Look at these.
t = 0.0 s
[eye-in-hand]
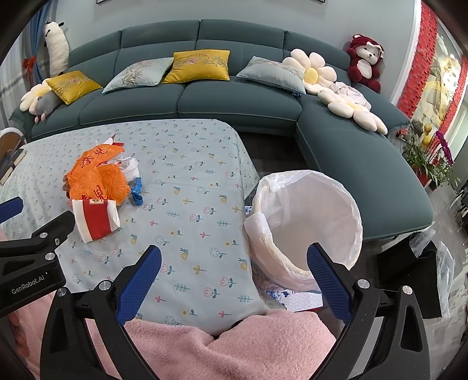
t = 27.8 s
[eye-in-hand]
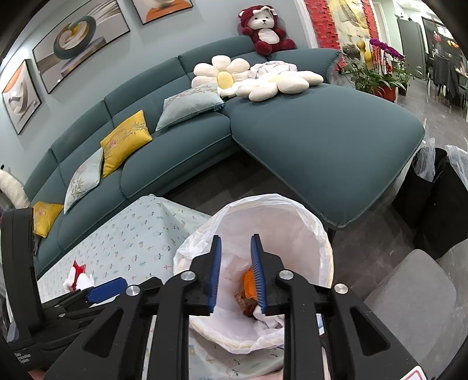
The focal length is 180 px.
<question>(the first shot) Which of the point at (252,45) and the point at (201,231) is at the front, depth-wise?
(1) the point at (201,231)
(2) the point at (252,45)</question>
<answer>1</answer>
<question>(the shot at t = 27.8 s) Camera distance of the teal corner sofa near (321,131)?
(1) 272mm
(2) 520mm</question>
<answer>2</answer>
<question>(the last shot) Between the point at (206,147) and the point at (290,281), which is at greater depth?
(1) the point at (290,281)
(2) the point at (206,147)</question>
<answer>2</answer>
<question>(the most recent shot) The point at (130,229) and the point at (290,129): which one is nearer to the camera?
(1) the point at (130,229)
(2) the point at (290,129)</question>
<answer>1</answer>
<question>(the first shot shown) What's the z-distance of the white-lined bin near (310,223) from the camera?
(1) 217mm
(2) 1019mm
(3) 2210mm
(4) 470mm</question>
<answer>4</answer>
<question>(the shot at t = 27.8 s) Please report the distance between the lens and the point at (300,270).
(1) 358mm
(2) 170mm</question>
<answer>1</answer>
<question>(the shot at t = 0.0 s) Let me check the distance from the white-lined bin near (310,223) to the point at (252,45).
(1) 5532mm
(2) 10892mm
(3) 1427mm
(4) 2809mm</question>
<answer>3</answer>
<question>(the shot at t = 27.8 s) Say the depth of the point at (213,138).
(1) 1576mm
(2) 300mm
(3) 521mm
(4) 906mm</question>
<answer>4</answer>
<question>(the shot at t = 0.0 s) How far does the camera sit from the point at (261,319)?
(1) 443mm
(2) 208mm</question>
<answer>2</answer>
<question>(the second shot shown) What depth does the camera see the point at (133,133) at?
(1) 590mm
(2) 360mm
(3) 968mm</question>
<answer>3</answer>
